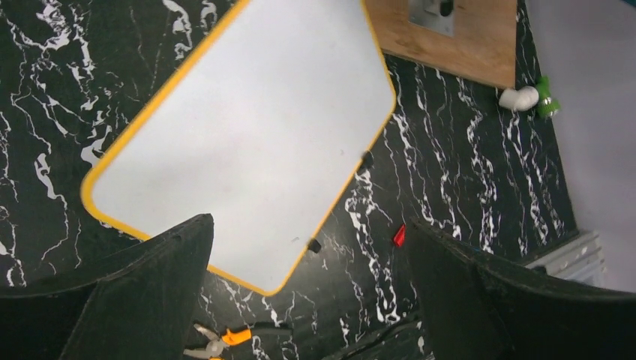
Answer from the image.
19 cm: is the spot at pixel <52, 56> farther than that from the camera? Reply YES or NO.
YES.

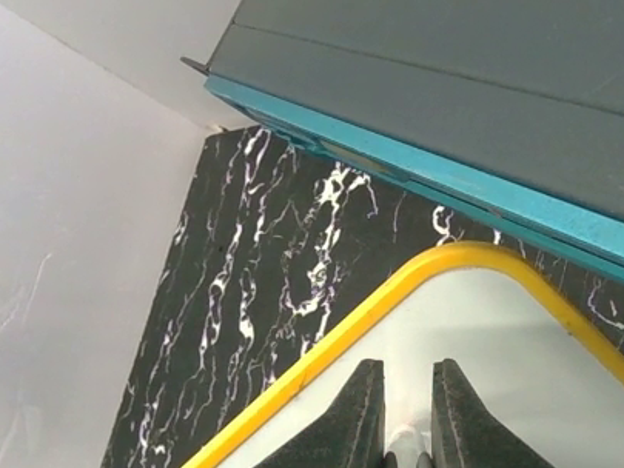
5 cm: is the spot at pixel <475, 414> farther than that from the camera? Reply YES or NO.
YES.

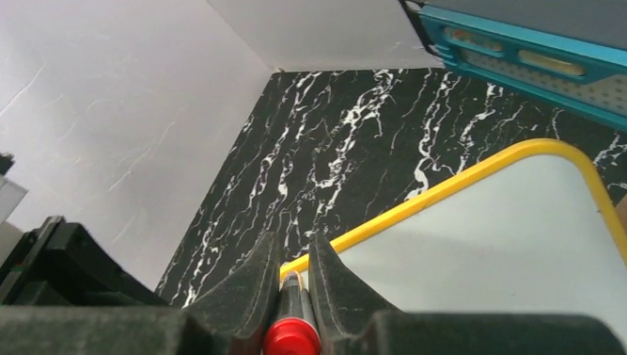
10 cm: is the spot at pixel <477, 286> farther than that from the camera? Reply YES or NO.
YES.

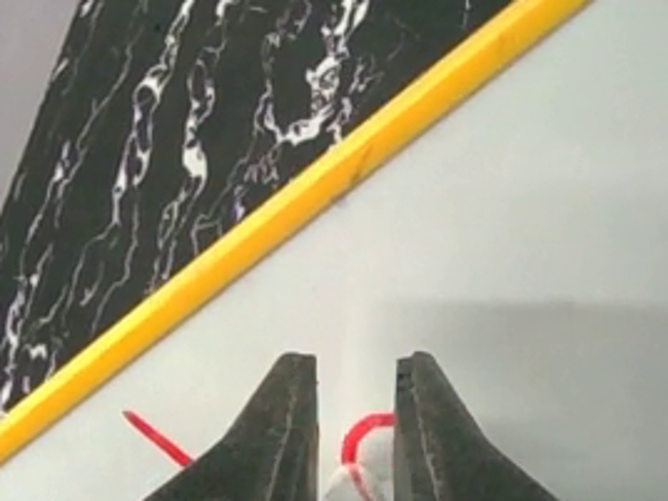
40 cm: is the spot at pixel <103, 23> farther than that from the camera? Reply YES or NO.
YES.

